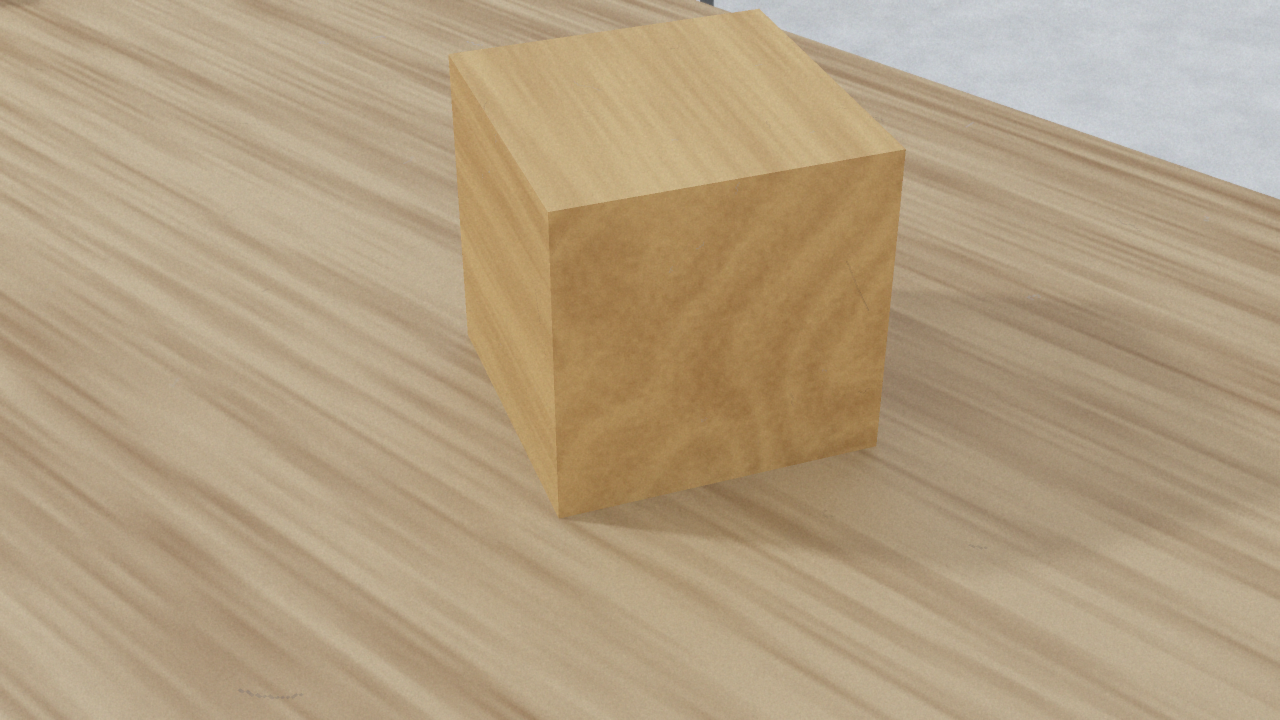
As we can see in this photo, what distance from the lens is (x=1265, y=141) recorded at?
187.2 centimetres

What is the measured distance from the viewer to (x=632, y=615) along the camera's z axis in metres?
0.269

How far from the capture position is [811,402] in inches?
11.56

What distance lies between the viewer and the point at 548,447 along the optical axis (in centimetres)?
28.5

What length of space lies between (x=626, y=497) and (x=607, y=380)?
0.026 m

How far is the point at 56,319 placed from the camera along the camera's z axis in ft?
1.112

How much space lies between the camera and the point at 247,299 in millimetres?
345

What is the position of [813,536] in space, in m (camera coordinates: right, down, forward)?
(0.029, 0.030, 0.285)

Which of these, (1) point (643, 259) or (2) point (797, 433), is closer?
(1) point (643, 259)

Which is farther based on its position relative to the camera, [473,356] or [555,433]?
[473,356]

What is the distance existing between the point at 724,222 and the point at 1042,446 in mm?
80

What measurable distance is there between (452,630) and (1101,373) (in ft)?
0.448

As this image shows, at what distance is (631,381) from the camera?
277 mm

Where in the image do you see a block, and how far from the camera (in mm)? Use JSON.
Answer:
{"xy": [674, 253], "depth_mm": 266}

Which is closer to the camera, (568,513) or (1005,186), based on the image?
(568,513)

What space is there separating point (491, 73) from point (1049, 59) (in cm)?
185.5

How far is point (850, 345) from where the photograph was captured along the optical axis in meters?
0.290

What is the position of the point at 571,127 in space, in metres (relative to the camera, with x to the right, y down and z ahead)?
(-0.011, -0.038, 0.277)
